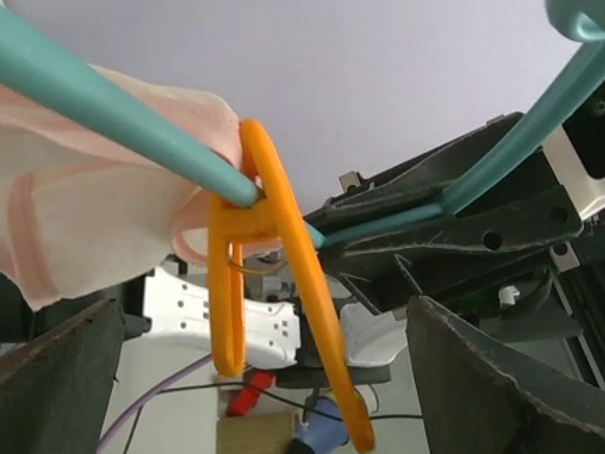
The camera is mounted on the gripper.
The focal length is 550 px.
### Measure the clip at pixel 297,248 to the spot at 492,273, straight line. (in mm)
approximately 168 mm

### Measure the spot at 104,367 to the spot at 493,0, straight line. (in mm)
approximately 592 mm

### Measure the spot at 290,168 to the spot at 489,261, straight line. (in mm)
approximately 535 mm

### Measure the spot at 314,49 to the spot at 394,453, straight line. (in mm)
approximately 2492 mm

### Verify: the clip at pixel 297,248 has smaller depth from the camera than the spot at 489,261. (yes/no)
yes

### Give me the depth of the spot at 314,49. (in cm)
approximately 61.8 cm

